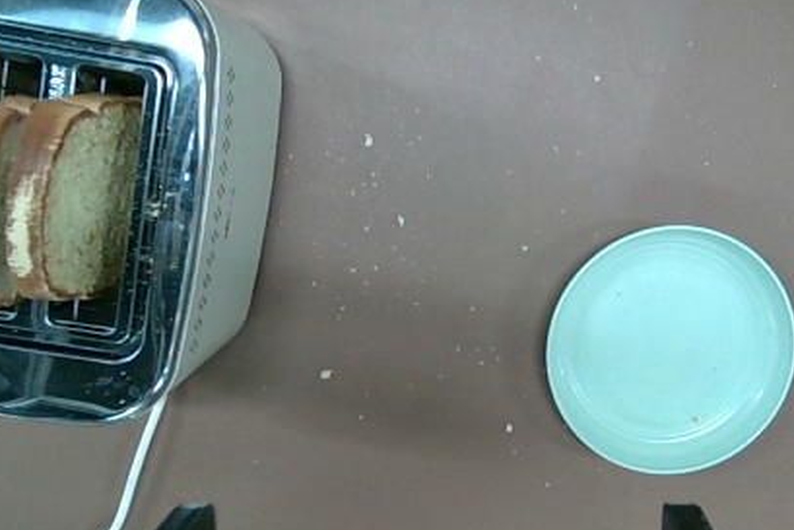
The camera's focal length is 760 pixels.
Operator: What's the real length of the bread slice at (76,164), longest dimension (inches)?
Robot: 4 in
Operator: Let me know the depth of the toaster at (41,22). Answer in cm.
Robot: 38 cm
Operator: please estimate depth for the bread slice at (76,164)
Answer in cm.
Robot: 36 cm
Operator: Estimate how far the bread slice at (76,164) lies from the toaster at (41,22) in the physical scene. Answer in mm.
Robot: 78 mm
